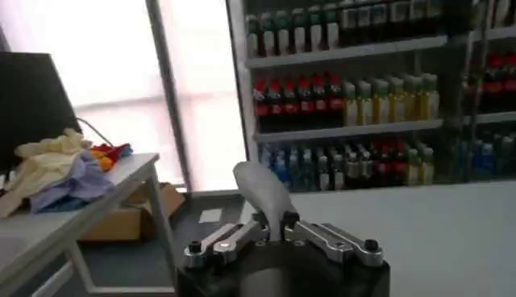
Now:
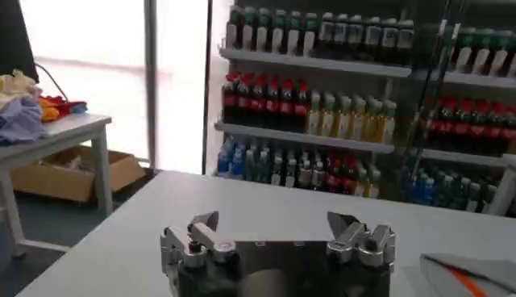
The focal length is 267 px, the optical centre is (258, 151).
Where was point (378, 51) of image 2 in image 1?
[407, 25]
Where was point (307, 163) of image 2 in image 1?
[353, 155]
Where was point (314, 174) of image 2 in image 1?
[363, 165]
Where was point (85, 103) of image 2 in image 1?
[128, 145]
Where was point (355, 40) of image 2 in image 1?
[381, 20]
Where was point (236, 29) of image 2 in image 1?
[257, 38]
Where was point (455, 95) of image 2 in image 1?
[492, 52]
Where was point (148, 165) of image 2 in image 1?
[185, 189]
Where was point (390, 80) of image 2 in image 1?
[418, 52]
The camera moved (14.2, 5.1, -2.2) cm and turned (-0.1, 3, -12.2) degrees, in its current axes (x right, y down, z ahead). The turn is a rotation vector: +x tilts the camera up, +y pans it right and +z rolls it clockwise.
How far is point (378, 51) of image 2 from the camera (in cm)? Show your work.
Same point in image 1: (407, 25)
Lens distortion: small
Without the rotation = (407, 25) rotated by (0.1, -3, 12.2) degrees = (412, 60)
Parallax in x = 412 − 378 = 34 px
Pixels from centre = 412 − 258 = 154 px
Depth = (focal length × move right − pixels from centre × move ahead) ÷ parallax = (267 × 14.2 − 154 × (-2.2)) ÷ 34 = (3791.4 − (-338.8)) ÷ 34 = 4130.2 ÷ 34 = 121.5 cm
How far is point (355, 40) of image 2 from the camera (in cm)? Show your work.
Same point in image 1: (381, 20)
Lens distortion: small
Without the rotation = (381, 20) rotated by (0.1, -3, 12.2) degrees = (389, 49)
Parallax in x = 389 − 355 = 34 px
Pixels from centre = 389 − 258 = 131 px
Depth = (focal length × move right − pixels from centre × move ahead) ÷ parallax = (267 × 14.2 − 131 × (-2.2)) ÷ 34 = (3791.4 − (-288.2)) ÷ 34 = 4079.6 ÷ 34 = 120.0 cm
